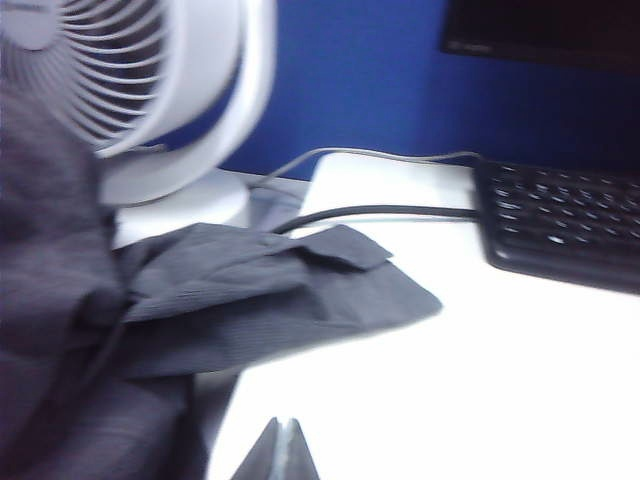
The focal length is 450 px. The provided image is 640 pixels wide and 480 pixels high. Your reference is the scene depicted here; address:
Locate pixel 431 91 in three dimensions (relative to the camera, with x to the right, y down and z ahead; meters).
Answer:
(0.111, -0.162, 0.493)

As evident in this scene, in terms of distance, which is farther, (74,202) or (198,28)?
(198,28)

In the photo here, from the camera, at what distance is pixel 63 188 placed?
190mm

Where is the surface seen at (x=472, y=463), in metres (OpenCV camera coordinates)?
(0.059, 0.092, 0.188)

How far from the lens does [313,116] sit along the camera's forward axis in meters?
0.526

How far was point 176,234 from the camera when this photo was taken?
24.3 centimetres

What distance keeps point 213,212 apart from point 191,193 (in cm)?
3.5

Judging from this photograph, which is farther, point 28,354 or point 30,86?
point 30,86

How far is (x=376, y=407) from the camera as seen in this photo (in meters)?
0.209

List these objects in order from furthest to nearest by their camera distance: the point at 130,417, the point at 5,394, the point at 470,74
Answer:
the point at 470,74
the point at 130,417
the point at 5,394

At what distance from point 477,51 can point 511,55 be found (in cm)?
2.7

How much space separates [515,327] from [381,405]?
0.340 feet

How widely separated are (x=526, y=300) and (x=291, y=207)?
0.832 ft

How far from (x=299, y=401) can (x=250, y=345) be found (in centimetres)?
3.4

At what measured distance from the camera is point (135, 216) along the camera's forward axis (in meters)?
0.344

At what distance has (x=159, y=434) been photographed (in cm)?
18.8

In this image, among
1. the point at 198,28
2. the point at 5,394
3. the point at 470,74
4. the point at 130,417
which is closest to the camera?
the point at 5,394

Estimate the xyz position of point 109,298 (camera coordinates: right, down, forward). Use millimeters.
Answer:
(-85, 22, 176)

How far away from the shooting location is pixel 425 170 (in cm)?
46.8

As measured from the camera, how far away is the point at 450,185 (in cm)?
43.8

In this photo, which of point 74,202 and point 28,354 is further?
point 74,202

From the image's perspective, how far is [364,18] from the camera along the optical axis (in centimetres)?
44.9

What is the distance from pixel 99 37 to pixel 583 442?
1.049ft
